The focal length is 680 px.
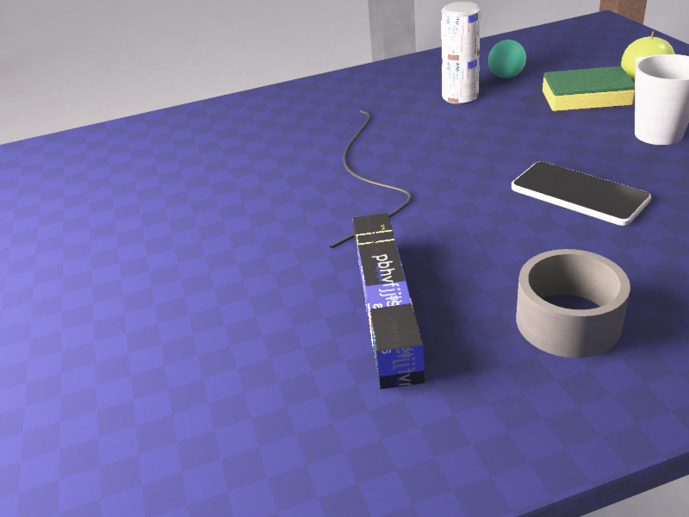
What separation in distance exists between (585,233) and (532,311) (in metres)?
0.18

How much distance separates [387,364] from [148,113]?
0.71 meters

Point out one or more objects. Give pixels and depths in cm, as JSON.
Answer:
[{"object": "cup", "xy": [661, 98], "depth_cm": 80.8}, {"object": "box", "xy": [387, 303], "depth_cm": 59.0}, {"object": "can", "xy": [460, 52], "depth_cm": 94.7}]

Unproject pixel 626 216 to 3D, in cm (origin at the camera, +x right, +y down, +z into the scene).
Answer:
(30.0, -4.4, 72.2)

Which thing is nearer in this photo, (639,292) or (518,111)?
(639,292)

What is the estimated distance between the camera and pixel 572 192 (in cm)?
76.9

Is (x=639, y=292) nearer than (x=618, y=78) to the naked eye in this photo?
Yes

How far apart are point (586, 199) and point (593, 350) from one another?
0.775 ft

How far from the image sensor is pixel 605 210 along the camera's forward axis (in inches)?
28.93

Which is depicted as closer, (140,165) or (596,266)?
(596,266)

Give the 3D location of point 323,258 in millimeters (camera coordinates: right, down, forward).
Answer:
(-23, 0, 729)

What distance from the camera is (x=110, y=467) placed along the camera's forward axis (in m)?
0.54

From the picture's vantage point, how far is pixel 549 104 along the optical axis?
37.85 inches

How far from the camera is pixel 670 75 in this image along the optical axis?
2.807 ft

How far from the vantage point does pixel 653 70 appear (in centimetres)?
85.5

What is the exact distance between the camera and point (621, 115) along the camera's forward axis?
921mm

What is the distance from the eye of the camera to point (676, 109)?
813 millimetres

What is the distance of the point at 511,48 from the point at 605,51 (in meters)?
0.20
